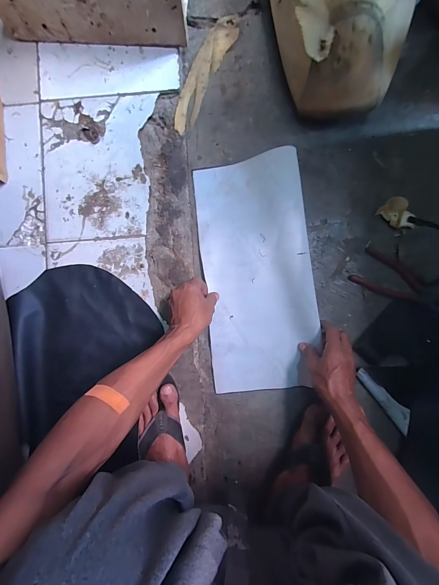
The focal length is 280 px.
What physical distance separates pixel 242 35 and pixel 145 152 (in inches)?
12.08

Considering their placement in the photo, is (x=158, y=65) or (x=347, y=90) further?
(x=158, y=65)

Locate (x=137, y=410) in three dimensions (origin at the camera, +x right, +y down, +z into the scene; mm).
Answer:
(-109, 158, 375)

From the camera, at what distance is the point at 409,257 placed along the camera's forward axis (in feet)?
1.777

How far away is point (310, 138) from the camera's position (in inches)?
22.25

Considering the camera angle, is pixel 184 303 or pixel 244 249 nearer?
pixel 184 303

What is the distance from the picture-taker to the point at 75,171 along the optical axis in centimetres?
57.5

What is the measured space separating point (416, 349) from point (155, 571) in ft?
1.783

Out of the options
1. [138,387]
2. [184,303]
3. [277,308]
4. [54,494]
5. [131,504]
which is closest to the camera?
[131,504]

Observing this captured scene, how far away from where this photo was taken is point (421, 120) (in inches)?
21.92

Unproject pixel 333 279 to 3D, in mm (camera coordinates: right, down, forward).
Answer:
(226, -26, 560)

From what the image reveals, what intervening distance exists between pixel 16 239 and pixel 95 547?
23.26 inches

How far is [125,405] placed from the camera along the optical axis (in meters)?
0.352

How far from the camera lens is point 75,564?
0.163m

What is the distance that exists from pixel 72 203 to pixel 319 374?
575 millimetres

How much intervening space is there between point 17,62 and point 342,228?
2.465 ft

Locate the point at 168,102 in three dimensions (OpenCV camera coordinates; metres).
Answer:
(-0.106, -0.394, 0.582)

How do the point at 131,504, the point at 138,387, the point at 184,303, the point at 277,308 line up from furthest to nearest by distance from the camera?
1. the point at 277,308
2. the point at 184,303
3. the point at 138,387
4. the point at 131,504

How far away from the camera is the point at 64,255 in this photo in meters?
0.572

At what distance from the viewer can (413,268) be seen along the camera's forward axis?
540 mm

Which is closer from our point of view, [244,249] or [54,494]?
[54,494]

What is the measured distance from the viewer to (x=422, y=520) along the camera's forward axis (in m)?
0.321

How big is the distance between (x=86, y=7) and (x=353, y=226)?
644mm
